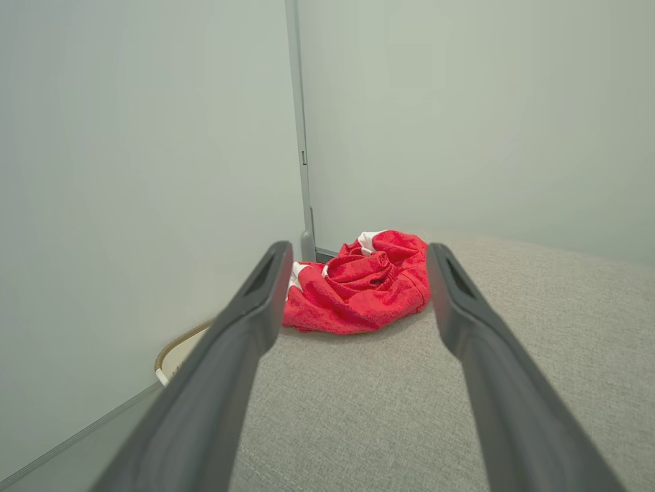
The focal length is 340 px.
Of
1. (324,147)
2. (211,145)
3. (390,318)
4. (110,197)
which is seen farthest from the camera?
(324,147)

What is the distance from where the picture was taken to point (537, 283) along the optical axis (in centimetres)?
40.7

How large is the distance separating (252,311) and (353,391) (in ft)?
0.83

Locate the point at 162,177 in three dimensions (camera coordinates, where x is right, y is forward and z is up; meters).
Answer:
(-0.295, 0.605, 0.124)

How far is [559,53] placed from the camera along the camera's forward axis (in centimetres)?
62.8

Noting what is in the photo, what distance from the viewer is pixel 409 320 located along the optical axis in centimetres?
36.9

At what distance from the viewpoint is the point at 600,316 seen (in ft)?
1.12

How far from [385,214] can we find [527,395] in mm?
973

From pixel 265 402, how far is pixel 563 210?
0.77 metres

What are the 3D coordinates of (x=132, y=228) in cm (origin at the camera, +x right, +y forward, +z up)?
(-33.7, 58.7, 3.1)

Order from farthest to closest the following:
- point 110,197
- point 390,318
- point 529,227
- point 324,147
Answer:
point 324,147
point 529,227
point 110,197
point 390,318

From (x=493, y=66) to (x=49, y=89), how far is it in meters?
0.82

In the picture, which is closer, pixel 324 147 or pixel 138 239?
pixel 138 239

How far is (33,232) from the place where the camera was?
1.579 ft

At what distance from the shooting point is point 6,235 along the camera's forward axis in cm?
45.8

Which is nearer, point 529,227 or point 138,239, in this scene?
point 138,239

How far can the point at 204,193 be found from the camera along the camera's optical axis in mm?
676

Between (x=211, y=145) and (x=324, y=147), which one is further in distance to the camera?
(x=324, y=147)

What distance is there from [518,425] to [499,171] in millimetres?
850

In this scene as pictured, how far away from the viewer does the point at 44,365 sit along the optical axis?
0.53 m

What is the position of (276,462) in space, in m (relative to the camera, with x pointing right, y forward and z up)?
(-0.040, 0.268, -0.171)

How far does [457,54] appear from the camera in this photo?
2.415ft

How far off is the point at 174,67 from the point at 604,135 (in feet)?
2.78
